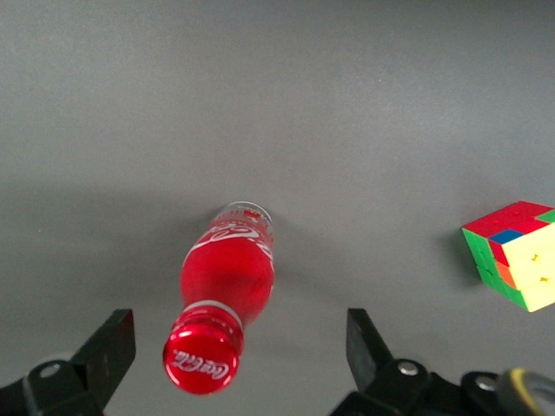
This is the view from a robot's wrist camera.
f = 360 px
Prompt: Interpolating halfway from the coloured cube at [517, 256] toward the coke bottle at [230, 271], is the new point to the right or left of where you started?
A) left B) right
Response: A

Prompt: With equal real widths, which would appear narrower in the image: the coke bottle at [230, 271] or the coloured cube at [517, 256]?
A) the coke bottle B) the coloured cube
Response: B

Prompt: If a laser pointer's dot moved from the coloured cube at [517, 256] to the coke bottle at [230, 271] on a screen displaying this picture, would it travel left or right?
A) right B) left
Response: B

